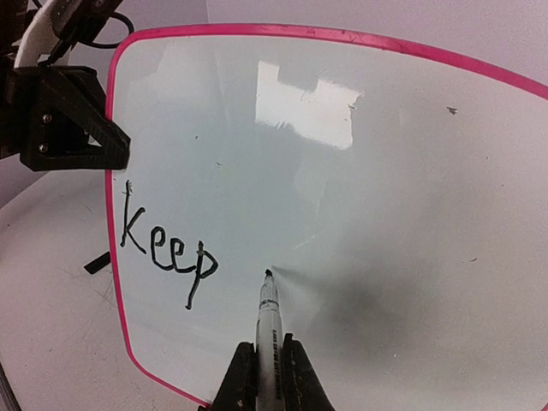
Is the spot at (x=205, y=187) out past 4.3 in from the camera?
yes
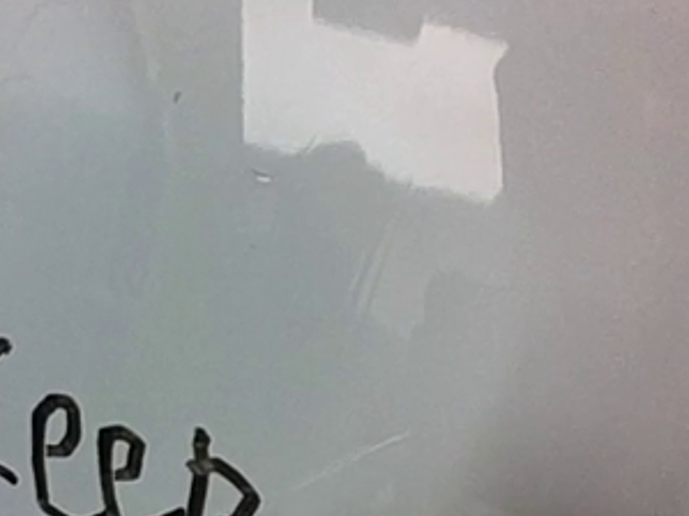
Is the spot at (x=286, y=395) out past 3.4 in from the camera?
yes
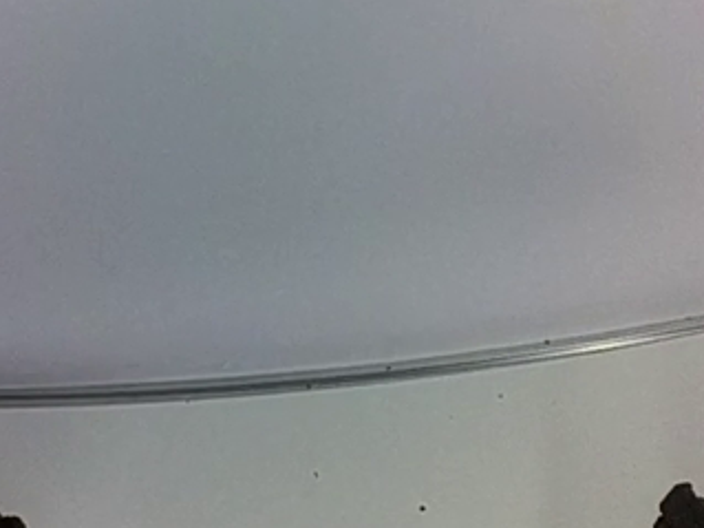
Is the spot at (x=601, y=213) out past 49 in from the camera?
no
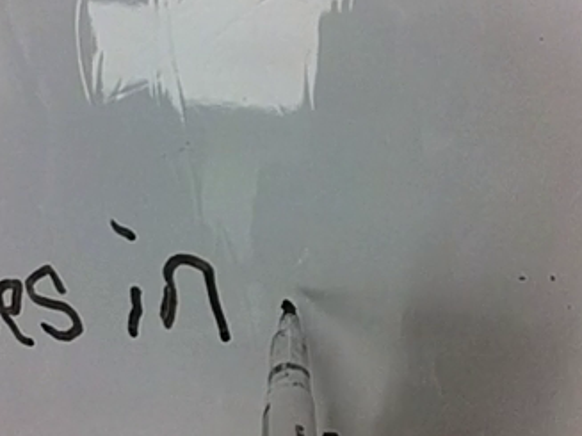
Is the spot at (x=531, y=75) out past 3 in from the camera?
yes
